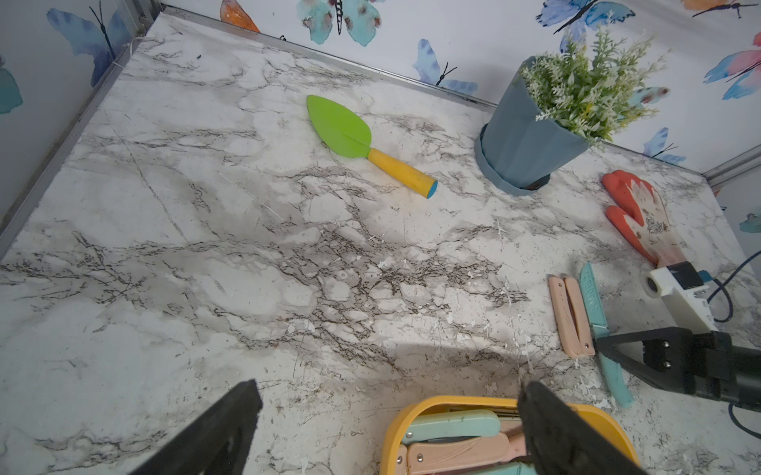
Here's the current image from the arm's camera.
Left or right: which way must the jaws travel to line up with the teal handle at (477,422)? Right.
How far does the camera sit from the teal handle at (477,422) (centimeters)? 24.4 cm.
